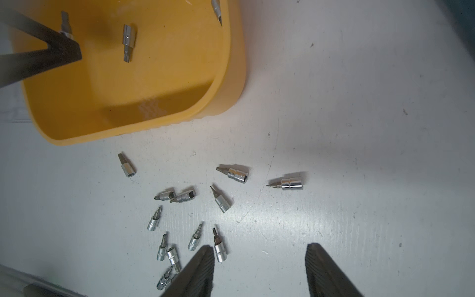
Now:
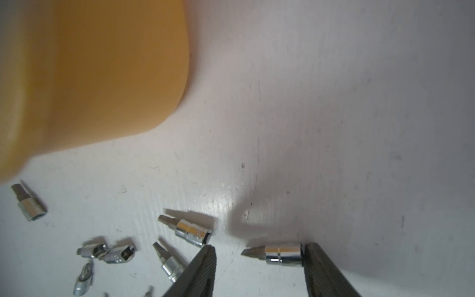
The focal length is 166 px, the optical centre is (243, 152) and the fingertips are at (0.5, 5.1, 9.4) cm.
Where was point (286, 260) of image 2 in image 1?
[294, 185]
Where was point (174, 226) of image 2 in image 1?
[227, 171]
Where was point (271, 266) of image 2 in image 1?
[284, 193]
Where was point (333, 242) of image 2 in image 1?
[320, 176]
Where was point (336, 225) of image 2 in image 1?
[321, 166]
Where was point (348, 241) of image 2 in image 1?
[328, 175]
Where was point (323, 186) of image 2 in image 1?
[313, 143]
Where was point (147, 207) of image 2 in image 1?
[208, 163]
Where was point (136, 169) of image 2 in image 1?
[203, 140]
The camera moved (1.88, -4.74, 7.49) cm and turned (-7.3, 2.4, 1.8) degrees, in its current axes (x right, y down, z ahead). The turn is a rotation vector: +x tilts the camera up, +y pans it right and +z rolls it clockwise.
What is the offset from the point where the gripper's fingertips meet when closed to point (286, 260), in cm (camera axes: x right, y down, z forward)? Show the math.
Same point in image 1: (294, 185)
Lens distortion: small
Without the rotation = (294, 185) rotated by (7.3, -2.4, -1.8) degrees = (286, 162)
Shift in y = 162 - 260 = -98 px
Pixels from centre = 162 - 152 = 10 px
Depth = (focal length * move down - pixels from centre * move ahead) / shift = (166 * (-4.74) - 10 * 7.49) / (-98) = (-786.84 - 74.9) / (-98) = -861.74 / (-98) = 8.8 cm
Right of the camera: about 2.3 cm
Down from the camera: about 5.3 cm
From the fingertips = (right, down, depth) - fingertips = (2.3, 5.3, 8.8) - (0.5, 5.1, 9.4) = (1.8, 0.2, -0.6) cm
Is that point where the fingertips would close? yes
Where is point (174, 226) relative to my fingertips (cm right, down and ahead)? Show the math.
Same point in image 1: (227, 171)
Lens distortion: small
Without the rotation = (227, 171) rotated by (7.3, -2.4, -1.8) degrees = (220, 150)
Shift in y = 150 - 226 = -76 px
Pixels from centre = 150 - 152 = -2 px
Depth = (focal length * move down - pixels from centre * move ahead) / shift = (166 * (-4.74) - (-2) * 7.49) / (-76) = (-786.84 - (-14.98)) / (-76) = -771.86 / (-76) = 10.2 cm
Right of the camera: about -4.2 cm
Down from the camera: about 4.2 cm
From the fingertips = (right, down, depth) - fingertips = (-4.2, 4.2, 10.2) - (0.5, 5.1, 9.4) = (-4.7, -0.9, 0.8) cm
Is that point where the fingertips would close? maybe
